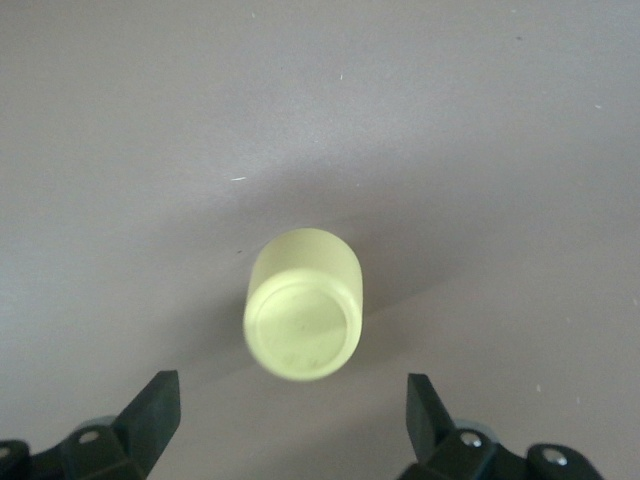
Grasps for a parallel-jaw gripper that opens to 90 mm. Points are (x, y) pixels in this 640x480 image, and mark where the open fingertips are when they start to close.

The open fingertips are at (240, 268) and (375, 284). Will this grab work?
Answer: Yes

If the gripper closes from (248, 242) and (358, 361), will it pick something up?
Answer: Yes

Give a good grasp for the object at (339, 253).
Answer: [[231, 292], [377, 306]]

